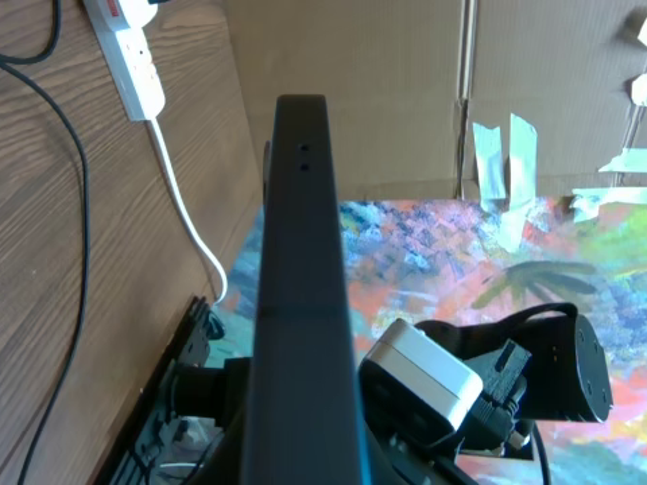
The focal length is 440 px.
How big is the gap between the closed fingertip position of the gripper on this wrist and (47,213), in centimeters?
39.3

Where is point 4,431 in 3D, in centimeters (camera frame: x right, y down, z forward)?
(-26.2, 15.6, 34.6)

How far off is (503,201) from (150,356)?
77.1 centimetres

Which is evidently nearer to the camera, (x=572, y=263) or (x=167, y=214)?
(x=167, y=214)

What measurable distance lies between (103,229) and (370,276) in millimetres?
778

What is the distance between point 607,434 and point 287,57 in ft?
4.69

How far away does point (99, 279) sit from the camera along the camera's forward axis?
1.516 feet

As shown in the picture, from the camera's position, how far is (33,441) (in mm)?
372

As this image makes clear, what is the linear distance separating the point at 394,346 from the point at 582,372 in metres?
0.12

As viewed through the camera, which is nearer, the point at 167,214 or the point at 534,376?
the point at 534,376

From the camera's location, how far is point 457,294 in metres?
1.14

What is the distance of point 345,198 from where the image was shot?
101.2cm

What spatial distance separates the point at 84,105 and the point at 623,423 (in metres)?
1.59

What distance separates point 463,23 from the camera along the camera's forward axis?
0.77 metres

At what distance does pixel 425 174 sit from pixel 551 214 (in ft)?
0.98

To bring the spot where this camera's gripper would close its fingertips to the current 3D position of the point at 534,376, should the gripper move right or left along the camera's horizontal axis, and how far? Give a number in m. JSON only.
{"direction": "right", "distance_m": 0.119}

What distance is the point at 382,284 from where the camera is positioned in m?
1.16

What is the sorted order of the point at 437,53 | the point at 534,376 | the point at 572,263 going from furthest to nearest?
the point at 572,263 → the point at 437,53 → the point at 534,376

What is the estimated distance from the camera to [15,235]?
1.175ft

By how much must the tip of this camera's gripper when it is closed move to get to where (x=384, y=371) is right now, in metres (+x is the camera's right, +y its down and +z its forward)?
(0.029, 0.018, 0.082)

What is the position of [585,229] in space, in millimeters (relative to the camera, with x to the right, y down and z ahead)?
(580, -28, 987)

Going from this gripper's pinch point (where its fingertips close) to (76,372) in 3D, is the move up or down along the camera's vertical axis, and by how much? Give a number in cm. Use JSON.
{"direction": "down", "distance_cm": 9.7}

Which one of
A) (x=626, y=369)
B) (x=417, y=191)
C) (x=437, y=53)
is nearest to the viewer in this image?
(x=437, y=53)

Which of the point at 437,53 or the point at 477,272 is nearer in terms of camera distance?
the point at 437,53

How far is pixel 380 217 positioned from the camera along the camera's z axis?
3.425ft

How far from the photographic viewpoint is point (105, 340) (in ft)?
1.55

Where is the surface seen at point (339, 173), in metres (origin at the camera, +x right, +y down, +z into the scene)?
(0.033, -0.154, 0.978)
